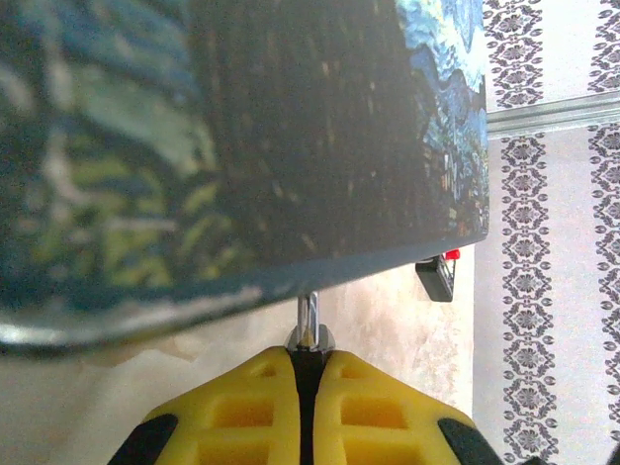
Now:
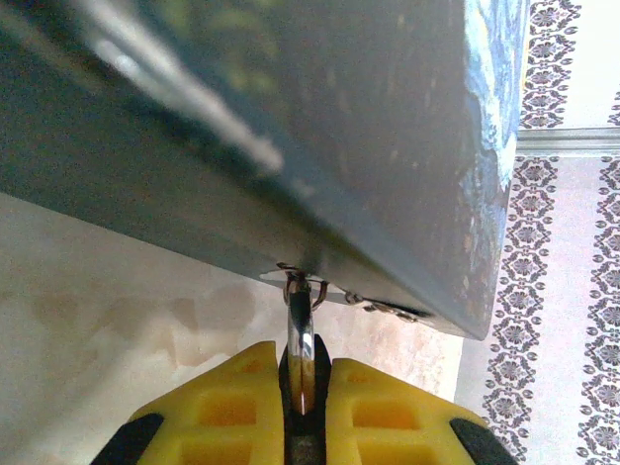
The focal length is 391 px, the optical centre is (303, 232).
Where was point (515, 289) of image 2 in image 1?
[520, 272]
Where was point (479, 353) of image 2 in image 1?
[492, 345]
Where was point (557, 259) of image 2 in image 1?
[558, 236]
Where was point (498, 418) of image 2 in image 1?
[523, 410]
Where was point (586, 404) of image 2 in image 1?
[613, 383]
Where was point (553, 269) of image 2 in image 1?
[556, 246]
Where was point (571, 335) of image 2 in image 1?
[585, 313]
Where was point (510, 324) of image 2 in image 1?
[520, 309]
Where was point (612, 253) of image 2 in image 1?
[614, 222]
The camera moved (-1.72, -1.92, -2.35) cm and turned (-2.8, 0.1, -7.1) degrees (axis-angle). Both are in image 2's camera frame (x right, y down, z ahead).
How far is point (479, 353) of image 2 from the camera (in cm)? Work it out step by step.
Match in image 1: (492, 345)
Lens distortion: small
Corrected for the turn = (492, 345) rotated by (2.8, -0.1, 7.1) degrees = (474, 347)
Parallax in y = 347 - 353 = -6 px, too small to triangulate
Depth ≈ 67.0 cm
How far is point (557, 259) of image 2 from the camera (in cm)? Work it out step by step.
Match in image 1: (558, 236)
Lens distortion: small
Corrected for the turn = (558, 236) rotated by (2.8, -0.1, 7.1) degrees = (555, 248)
Parallax in y = 248 - 259 = -11 px
Pixels from centre = 248 - 232 = 16 px
Depth = (focal length × move down - pixels from centre × move ahead) / parallax = (391 × (-1.92) - 16 × (-2.35)) / (-11) = (-750.72 - (-37.6)) / (-11) = -713.12 / (-11) = 64.8 cm
